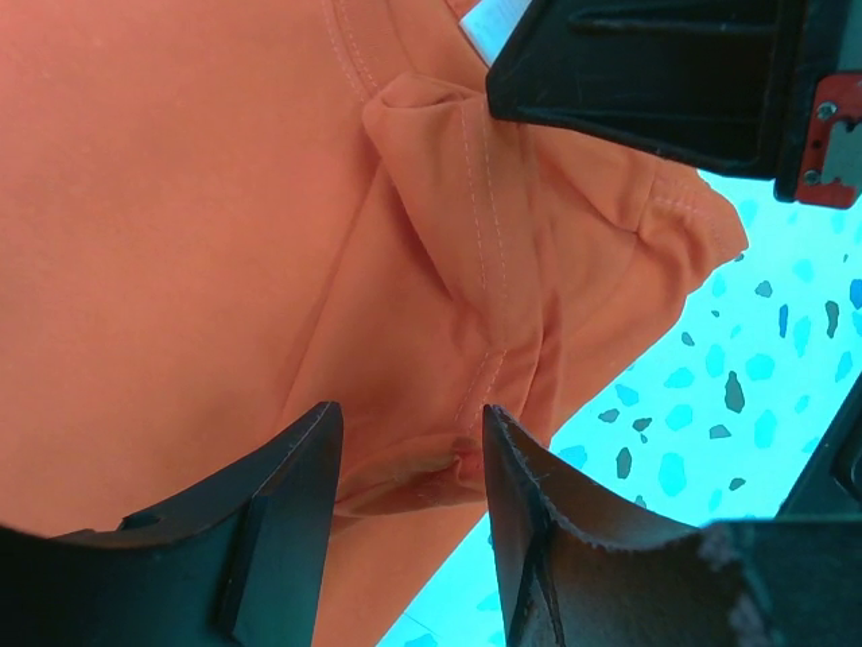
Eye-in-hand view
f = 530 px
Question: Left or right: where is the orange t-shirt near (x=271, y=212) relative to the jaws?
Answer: Left, judging by the image.

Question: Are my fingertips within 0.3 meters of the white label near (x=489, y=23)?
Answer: Yes

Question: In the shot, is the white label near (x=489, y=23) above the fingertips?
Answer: Yes.

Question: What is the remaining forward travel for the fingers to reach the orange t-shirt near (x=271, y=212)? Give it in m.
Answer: Roughly 0.065 meters ahead of the tips.

